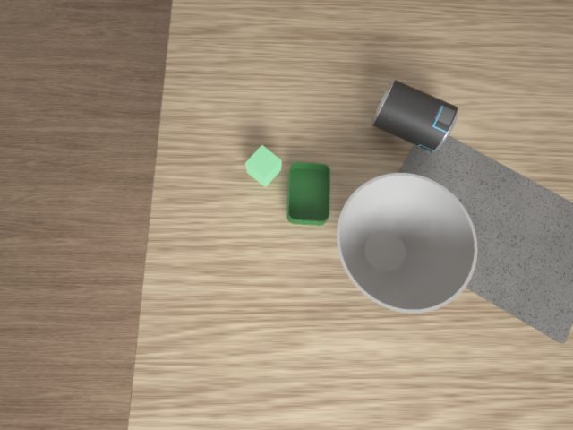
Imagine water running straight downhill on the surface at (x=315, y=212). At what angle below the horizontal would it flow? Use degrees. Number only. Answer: 0
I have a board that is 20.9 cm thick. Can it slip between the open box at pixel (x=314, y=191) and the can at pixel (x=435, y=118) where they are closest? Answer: No
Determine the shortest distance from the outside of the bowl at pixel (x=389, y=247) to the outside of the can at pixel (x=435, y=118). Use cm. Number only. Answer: 9.1
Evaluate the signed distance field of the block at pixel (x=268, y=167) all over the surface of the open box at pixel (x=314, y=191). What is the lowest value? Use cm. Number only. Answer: 1.4
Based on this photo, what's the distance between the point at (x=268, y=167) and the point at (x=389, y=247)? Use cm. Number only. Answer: 21.6
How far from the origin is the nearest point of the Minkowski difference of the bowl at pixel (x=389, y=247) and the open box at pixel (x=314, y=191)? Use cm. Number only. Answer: 3.9
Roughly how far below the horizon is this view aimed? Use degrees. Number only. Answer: 75
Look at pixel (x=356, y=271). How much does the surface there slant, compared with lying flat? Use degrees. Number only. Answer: 61
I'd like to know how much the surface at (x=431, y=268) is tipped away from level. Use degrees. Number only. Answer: 56
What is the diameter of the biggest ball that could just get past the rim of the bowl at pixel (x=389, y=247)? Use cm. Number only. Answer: 16.9
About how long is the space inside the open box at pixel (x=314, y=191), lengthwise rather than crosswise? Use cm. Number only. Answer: 8.8
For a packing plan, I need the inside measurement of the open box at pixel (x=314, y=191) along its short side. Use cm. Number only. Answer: 5.8
